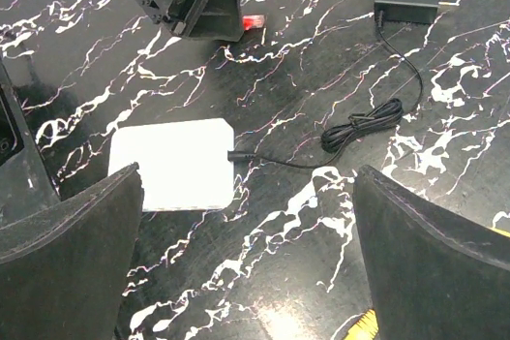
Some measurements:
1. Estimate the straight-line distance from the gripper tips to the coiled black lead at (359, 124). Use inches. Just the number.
7.5
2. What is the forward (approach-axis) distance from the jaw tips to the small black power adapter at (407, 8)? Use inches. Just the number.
7.6
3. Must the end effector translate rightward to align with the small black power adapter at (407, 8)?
yes
